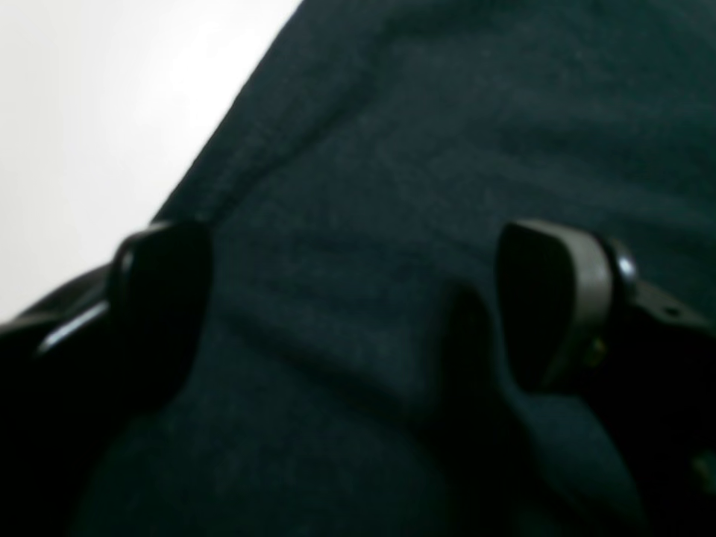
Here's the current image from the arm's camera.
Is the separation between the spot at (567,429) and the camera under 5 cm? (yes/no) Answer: No.
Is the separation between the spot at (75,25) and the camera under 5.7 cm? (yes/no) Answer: No.
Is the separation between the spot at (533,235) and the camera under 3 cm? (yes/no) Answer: No.
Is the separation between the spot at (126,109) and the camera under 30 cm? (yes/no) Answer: Yes.
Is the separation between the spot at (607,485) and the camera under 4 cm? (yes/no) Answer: No.
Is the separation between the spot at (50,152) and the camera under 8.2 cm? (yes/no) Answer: No.
